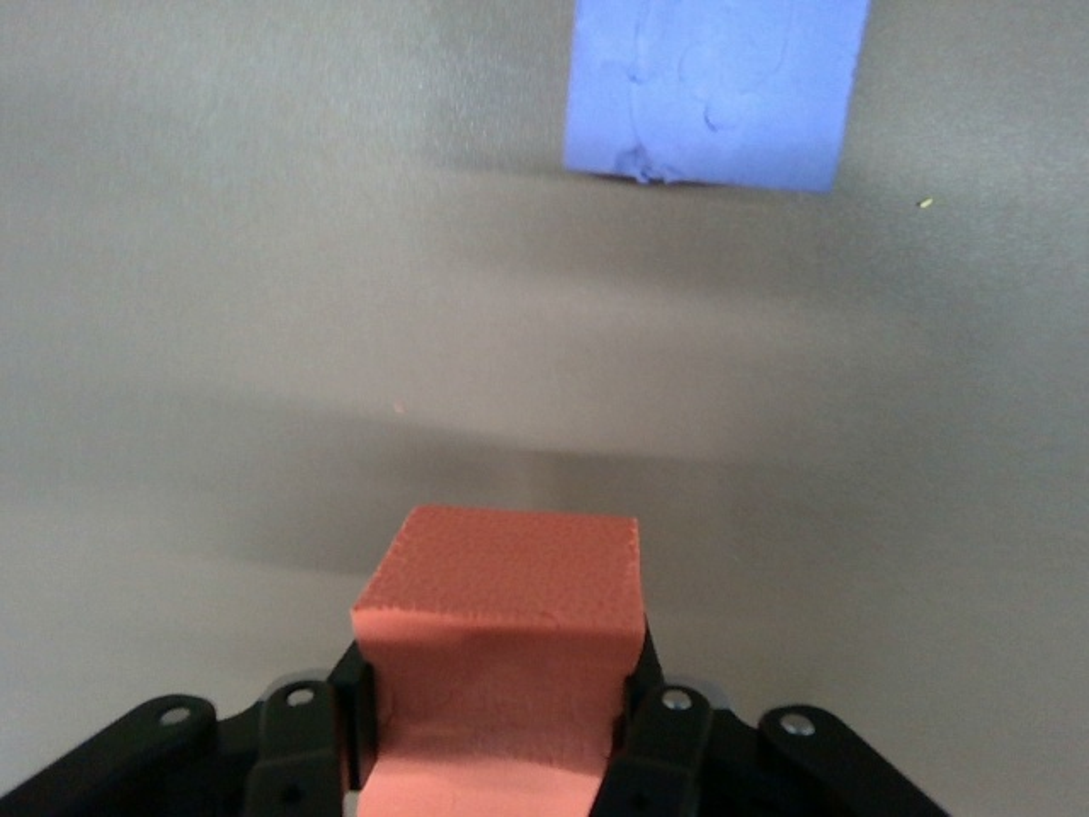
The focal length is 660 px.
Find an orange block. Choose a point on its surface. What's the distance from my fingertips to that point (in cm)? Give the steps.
Where the fingertips would meet: at (508, 665), depth ≈ 16.4 cm
Orange block: at (497, 620), depth ≈ 13.0 cm
Forward = object depth − fingertip depth = 13.0 − 16.4 = -3.4 cm
Right of the fingertips ≈ 0.0 cm
Down from the fingertips ≈ -2.2 cm
Distance = √(forward² + right² + down²) = √((-3.4)² + 0.0² + (-2.2)²) = 4.0 cm
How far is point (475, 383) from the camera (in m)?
0.228
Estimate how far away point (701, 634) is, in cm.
26.1
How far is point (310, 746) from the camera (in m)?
0.097
